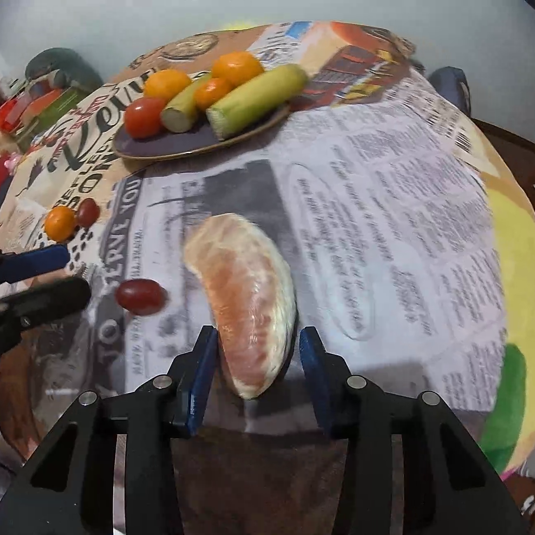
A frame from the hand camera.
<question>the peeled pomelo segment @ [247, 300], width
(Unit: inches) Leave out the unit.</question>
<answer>1.7</answer>
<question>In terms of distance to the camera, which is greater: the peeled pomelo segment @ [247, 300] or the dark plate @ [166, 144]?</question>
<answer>dark plate</answer>
